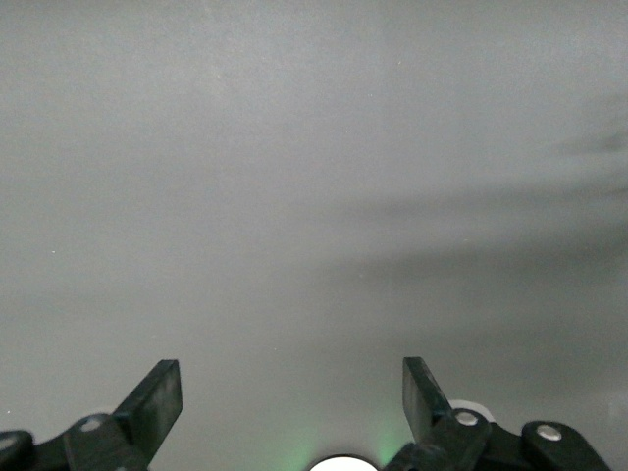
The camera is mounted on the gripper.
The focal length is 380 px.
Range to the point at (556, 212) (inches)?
20.6 inches or so.
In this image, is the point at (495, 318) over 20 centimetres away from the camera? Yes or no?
Yes.
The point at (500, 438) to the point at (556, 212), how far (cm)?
They're about 51.3 centimetres apart.
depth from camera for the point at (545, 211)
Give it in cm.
Estimated at 52.4 centimetres.
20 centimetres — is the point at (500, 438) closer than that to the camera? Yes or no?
Yes.
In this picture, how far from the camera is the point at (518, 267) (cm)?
Roughly 55.0 centimetres.
